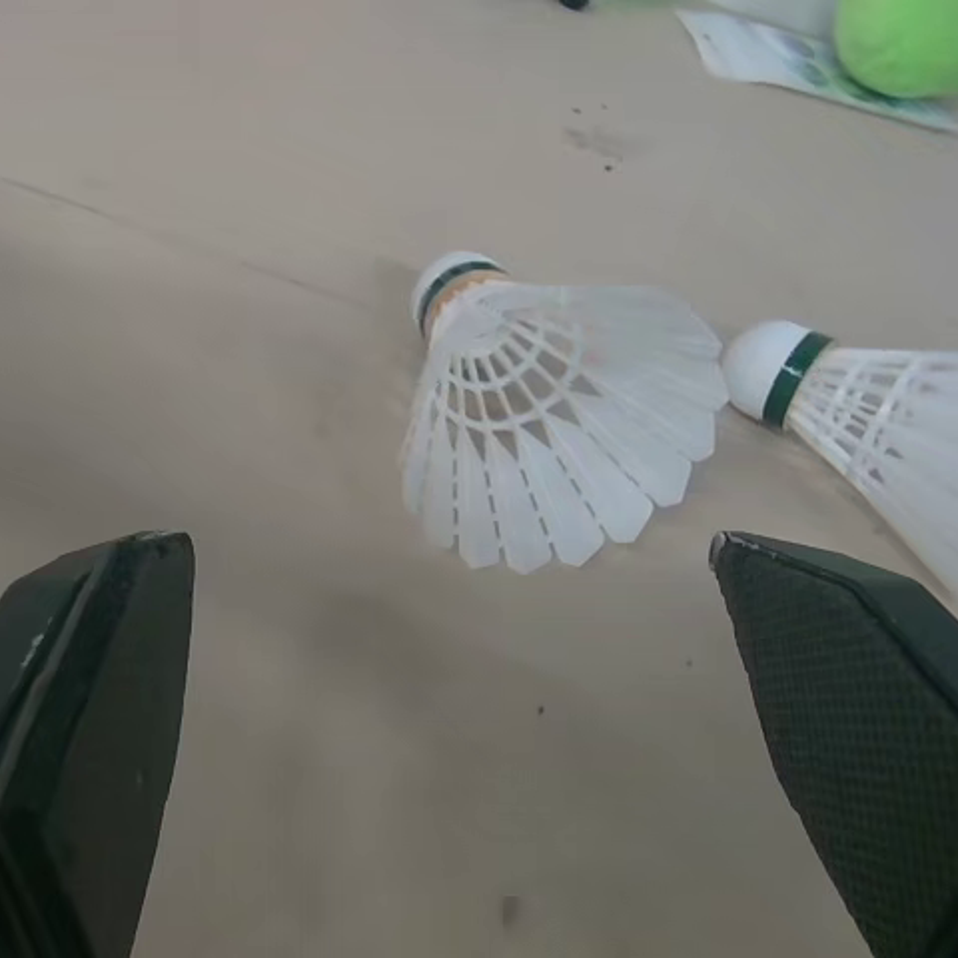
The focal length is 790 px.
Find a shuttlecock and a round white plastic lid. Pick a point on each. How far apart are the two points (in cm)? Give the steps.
Shuttlecock: pixel (567, 400), depth ≈ 16.8 cm
Round white plastic lid: pixel (452, 260), depth ≈ 19.1 cm
Difference across the image ≈ 4.3 cm
Depth difference = 19.1 - 16.8 = 2.3 cm
Distance = √(difference across the image² + depth difference²) = √(4.3² + 2.3²) = 4.9 cm
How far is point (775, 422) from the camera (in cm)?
18.9
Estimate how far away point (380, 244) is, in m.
0.22
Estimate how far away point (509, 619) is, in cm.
14.6
